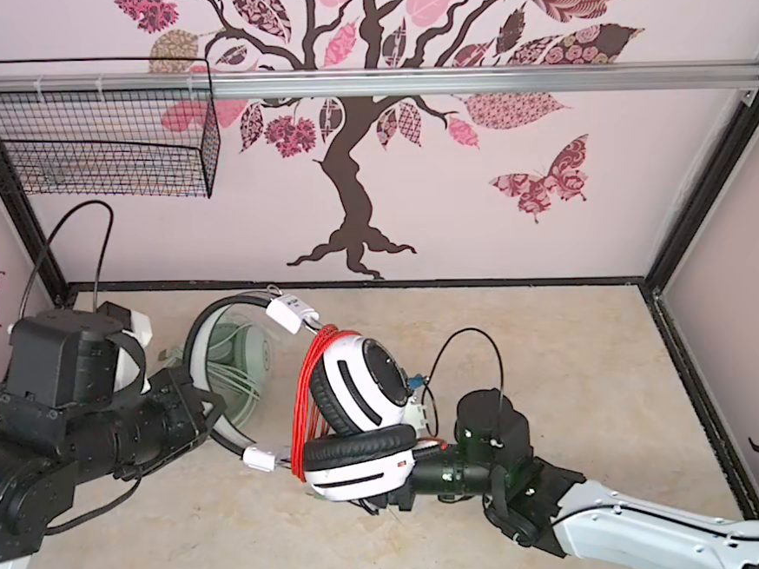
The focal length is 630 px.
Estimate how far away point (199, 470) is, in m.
0.986
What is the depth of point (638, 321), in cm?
118.4
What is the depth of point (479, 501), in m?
0.945
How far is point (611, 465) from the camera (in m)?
0.990
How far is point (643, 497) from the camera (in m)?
0.957
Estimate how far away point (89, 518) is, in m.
0.496
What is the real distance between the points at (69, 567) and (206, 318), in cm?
53.4
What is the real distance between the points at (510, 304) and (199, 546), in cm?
71.3
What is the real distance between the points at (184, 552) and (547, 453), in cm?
57.6
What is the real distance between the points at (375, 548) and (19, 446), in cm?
59.8
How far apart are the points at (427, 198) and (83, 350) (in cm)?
84.8
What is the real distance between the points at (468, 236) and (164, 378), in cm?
84.0
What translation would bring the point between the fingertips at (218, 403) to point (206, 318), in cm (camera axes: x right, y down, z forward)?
-0.3, -8.2, -4.5
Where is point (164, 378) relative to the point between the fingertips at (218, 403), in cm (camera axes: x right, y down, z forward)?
-2.6, -3.0, -10.2
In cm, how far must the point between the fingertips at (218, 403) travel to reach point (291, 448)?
11.8
